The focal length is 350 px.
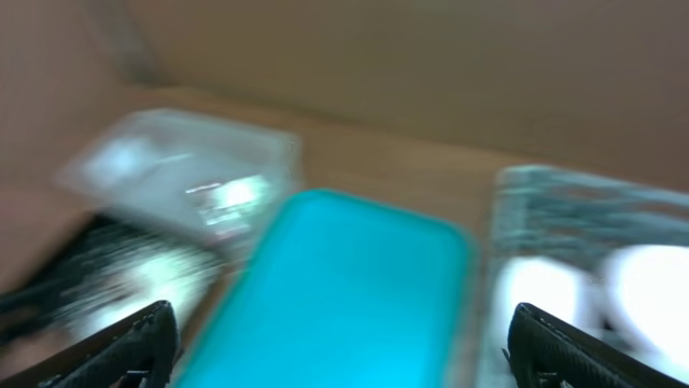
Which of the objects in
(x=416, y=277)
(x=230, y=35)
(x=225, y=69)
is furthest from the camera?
(x=225, y=69)

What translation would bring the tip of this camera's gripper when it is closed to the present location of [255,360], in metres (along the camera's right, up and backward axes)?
(-0.110, -0.180, -0.350)

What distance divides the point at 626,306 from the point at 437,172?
1.109 feet

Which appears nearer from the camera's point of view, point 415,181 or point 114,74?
point 415,181

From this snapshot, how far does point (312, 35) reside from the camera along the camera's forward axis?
61.8cm

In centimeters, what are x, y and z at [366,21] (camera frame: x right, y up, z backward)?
(4.1, 27.7, -56.4)

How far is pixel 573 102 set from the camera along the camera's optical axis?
0.544 m

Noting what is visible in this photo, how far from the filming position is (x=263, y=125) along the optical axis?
2.494ft

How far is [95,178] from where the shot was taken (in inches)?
23.17

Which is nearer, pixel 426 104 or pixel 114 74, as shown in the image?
pixel 426 104

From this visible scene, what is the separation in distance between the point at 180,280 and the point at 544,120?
2.095ft

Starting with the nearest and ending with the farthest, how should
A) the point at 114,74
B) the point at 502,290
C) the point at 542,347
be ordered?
the point at 542,347 → the point at 502,290 → the point at 114,74

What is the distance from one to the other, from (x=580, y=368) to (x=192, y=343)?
1.632 ft

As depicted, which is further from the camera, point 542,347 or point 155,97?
point 155,97

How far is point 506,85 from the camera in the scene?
1.846ft

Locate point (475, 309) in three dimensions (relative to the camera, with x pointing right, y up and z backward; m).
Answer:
(0.179, -0.157, -0.466)

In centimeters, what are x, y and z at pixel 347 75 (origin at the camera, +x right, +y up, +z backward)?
(1.1, 21.8, -65.5)

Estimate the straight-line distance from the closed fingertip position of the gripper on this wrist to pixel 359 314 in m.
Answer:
0.403

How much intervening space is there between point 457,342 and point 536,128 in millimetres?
387

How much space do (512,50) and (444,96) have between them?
0.130m

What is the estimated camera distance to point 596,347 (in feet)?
0.222

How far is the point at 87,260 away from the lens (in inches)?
22.09

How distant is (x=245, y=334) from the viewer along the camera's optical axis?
18.41 inches

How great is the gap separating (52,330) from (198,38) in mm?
573

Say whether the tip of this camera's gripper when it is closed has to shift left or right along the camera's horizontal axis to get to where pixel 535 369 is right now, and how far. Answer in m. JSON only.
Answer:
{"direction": "right", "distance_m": 0.047}

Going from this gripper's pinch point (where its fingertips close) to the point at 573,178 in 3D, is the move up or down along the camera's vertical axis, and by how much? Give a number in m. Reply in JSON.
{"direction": "up", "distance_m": 0.054}

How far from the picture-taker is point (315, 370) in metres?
0.433
